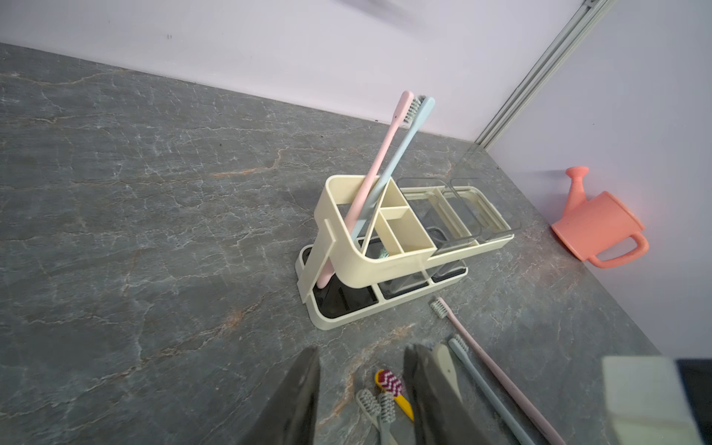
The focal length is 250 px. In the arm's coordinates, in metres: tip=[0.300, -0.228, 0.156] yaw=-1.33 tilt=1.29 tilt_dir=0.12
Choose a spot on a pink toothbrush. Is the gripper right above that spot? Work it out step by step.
Pink toothbrush: pixel (406, 98)
Going straight down, the gripper lands at: (285, 424)
Error right in the image ≈ 0.022 m
Error up in the image ≈ 0.170 m
Image right, in the arm's axes = (cos(yaw), sin(yaw)) = (cos(-1.33), sin(-1.33)) = (0.238, -0.971)
Image up, in the arm's axes = (-sin(yaw), cos(yaw)) = (0.971, 0.238)
Move = error right * image right + error up * image up = 0.022 * (0.238, -0.971) + 0.170 * (0.971, 0.238) = (0.170, 0.019) m
Target = tip + move = (0.300, -0.228) + (0.170, 0.019) = (0.470, -0.209) m
Length of the move = sqrt(0.170^2 + 0.019^2) = 0.171 m
Lined up (within 0.02 m)? 0.171 >= 0.02, so no
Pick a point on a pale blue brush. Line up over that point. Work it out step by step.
Pale blue brush: pixel (428, 102)
Going straight down, the gripper lands at: (285, 424)
Error right in the image ≈ 0.043 m
Error up in the image ≈ 0.176 m
Image right, in the arm's axes = (cos(yaw), sin(yaw)) = (cos(-1.33), sin(-1.33)) = (0.238, -0.971)
Image up, in the arm's axes = (-sin(yaw), cos(yaw)) = (0.971, 0.238)
Move = error right * image right + error up * image up = 0.043 * (0.238, -0.971) + 0.176 * (0.971, 0.238) = (0.181, 0.000) m
Target = tip + move = (0.300, -0.228) + (0.181, 0.000) = (0.481, -0.228) m
Length of the move = sqrt(0.181^2 + 0.000^2) = 0.181 m
Lined up already (within 0.02 m)? 0.181 >= 0.02, so no
